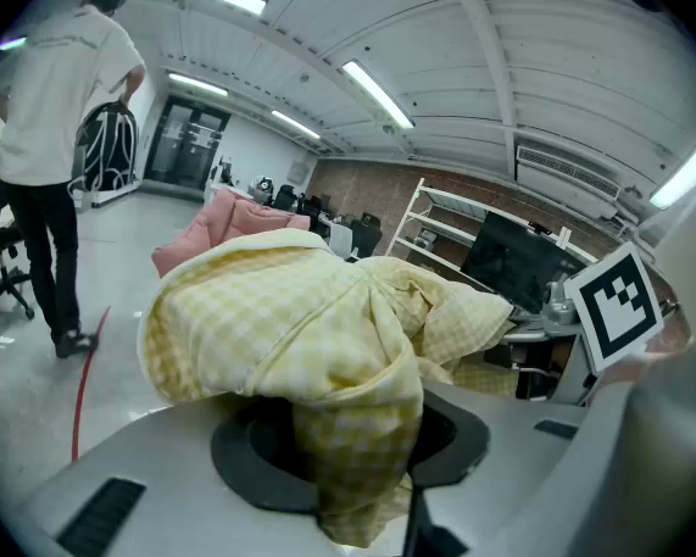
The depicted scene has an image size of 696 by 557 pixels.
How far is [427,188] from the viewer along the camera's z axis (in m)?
2.440

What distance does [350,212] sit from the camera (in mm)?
4372

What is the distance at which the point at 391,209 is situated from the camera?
3.562 meters

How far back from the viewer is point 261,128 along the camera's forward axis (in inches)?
169.28

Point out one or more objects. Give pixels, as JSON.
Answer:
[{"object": "cloth", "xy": [326, 340]}]

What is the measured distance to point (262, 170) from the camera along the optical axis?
4.938m

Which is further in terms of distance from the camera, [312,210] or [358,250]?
[312,210]

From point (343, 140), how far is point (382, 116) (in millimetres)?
2168

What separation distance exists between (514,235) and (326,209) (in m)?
4.015

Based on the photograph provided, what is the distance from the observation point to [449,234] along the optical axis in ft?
8.414

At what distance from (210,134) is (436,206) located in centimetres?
597.6

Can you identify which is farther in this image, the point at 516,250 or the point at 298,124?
the point at 298,124

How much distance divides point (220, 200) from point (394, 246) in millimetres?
2890

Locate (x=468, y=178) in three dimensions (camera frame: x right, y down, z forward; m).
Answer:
(2.005, -1.686, 2.548)

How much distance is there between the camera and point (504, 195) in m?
2.157

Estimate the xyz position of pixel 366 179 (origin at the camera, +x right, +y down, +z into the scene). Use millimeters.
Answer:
(436, -2380, 4130)

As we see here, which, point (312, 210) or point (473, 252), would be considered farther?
point (312, 210)

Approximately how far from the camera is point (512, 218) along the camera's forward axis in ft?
4.716
